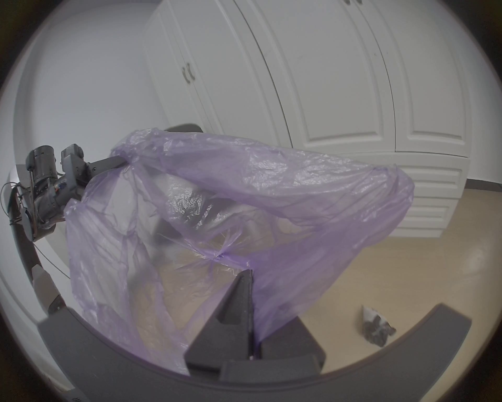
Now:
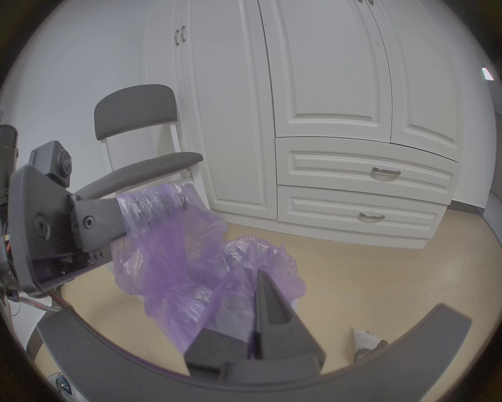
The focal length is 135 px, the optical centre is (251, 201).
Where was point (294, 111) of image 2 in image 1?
[307, 136]
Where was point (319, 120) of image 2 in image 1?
[329, 141]
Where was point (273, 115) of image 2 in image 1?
[290, 141]
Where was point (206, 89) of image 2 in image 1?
[229, 122]
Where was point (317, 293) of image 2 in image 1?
[338, 278]
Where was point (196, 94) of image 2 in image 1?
[221, 127]
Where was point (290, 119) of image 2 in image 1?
[305, 143]
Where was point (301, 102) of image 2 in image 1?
[312, 128]
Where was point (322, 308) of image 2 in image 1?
[341, 290]
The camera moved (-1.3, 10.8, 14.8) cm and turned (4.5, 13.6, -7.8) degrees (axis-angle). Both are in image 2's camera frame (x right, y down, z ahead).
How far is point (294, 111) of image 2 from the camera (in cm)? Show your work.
Match in image 1: (307, 136)
Lens distortion: too large to triangulate
Depth ≈ 38.7 cm
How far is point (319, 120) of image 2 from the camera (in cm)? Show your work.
Match in image 1: (329, 141)
Lens distortion: too large to triangulate
Depth ≈ 36.9 cm
